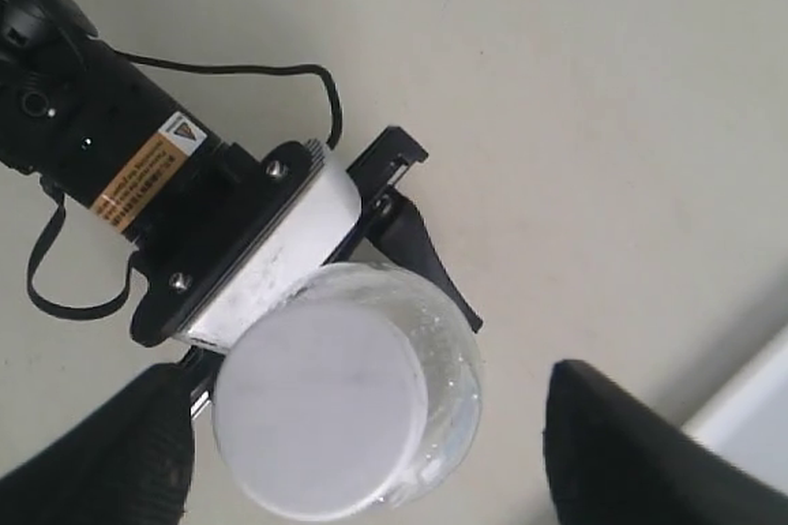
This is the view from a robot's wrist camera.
whats the distance to the white bottle cap at x=318, y=407 from the gripper fingers
No need to be exact.
Answer:
10 mm
